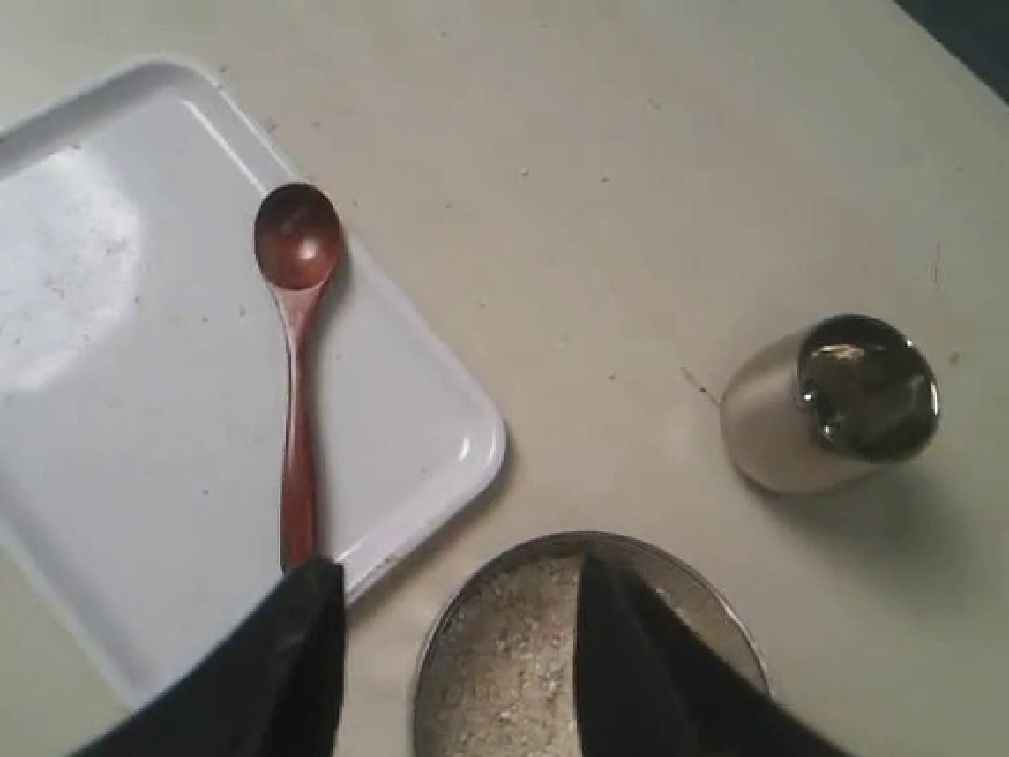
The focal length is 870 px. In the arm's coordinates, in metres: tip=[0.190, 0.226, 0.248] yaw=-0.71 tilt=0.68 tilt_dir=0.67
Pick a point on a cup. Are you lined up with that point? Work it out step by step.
Cup: pixel (835, 403)
Where the gripper would land, going straight down: (356, 645)
Gap right in the image ≈ 0.201 m
Gap up in the image ≈ 0.107 m
Image right, in the arm's axes = (cos(yaw), sin(yaw)) = (cos(-0.71), sin(-0.71)) = (0.758, -0.652)
Image up, in the arm's axes = (-sin(yaw), cos(yaw)) = (0.652, 0.758)
Move = gap right × image right + gap up × image up = 0.201 × (0.758, -0.652) + 0.107 × (0.652, 0.758) = (0.222, -0.050) m
Goal = tip + move = (0.190, 0.226) + (0.222, -0.050) = (0.412, 0.176) m
Distance to move = √(0.222² + (-0.050)²) = 0.228 m
Lined up (within 0.02 m)? 0.228 ≥ 0.02, so no
